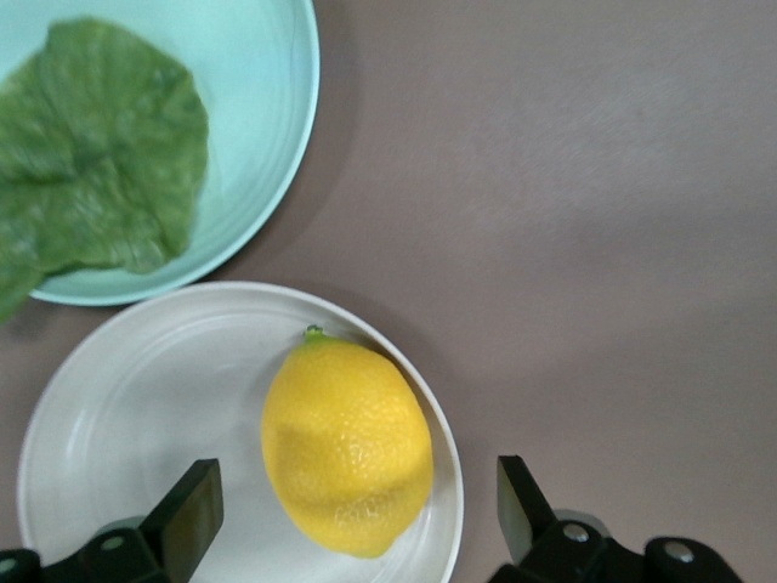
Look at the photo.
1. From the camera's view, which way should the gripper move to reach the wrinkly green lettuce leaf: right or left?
left
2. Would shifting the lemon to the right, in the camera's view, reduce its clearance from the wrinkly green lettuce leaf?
no
